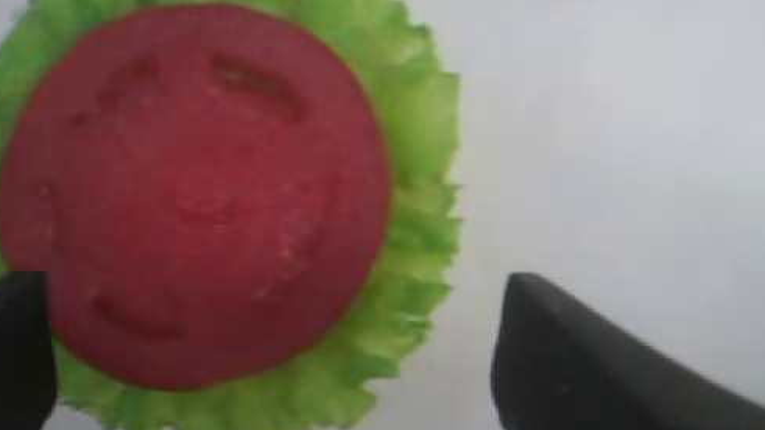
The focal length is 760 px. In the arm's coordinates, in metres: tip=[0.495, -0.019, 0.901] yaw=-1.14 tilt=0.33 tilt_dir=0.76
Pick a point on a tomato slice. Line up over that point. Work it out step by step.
Tomato slice: at (190, 189)
Going straight down, the gripper lands at: (294, 283)
Gap right in the image: about -0.022 m
Gap up in the image: about 0.020 m
Image right, in the arm's axes = (cos(yaw), sin(yaw)) = (cos(-1.14), sin(-1.14)) = (0.418, -0.909)
Image up, in the arm's axes = (-sin(yaw), cos(yaw)) = (0.909, 0.418)
Move = gap right * image right + gap up * image up = -0.022 * (0.418, -0.909) + 0.020 * (0.909, 0.418) = (0.009, 0.028) m
Target = tip + move = (0.495, -0.019) + (0.009, 0.028) = (0.504, 0.009) m
Distance to move = sqrt(0.009^2 + 0.028^2) = 0.029 m
Lined up before moving (within 0.02 m)? 0.029 >= 0.02, so no
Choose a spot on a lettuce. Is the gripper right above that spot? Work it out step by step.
Lettuce: at (408, 103)
Going straight down, the gripper lands at: (294, 283)
Gap right in the image: about 0.023 m
Gap up in the image: about 0.038 m
Image right, in the arm's axes = (cos(yaw), sin(yaw)) = (cos(-1.14), sin(-1.14)) = (0.418, -0.909)
Image up, in the arm's axes = (-sin(yaw), cos(yaw)) = (0.909, 0.418)
Move = gap right * image right + gap up * image up = 0.023 * (0.418, -0.909) + 0.038 * (0.909, 0.418) = (0.044, -0.005) m
Target = tip + move = (0.495, -0.019) + (0.044, -0.005) = (0.539, -0.024) m
Distance to move = sqrt(0.044^2 + (-0.005)^2) = 0.044 m
Lined up (within 0.02 m)? 0.044 >= 0.02, so no
